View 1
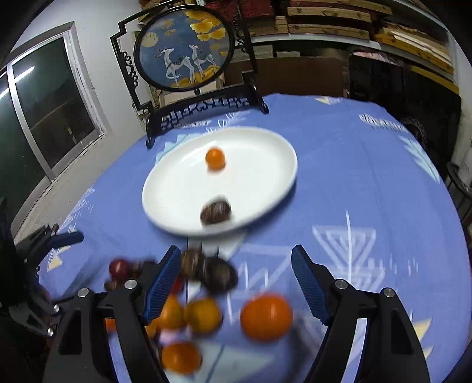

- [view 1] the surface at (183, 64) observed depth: 16.3 inches
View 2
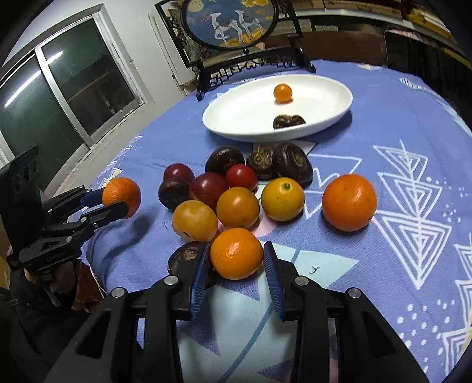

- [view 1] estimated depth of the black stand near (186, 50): 15.1 inches
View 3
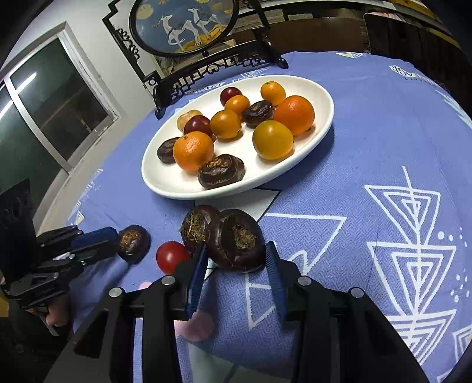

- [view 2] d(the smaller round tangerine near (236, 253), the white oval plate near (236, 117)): 10.6 inches
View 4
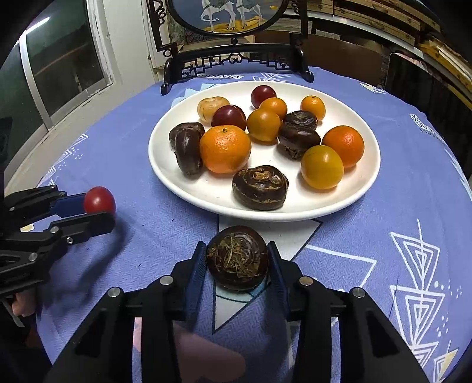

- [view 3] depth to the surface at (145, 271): 6.0 inches
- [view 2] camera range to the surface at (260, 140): 8.3 inches
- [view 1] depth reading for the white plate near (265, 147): 12.5 inches
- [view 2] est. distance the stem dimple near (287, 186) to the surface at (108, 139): 53.3 inches
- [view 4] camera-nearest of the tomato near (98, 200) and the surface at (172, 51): the tomato near (98, 200)
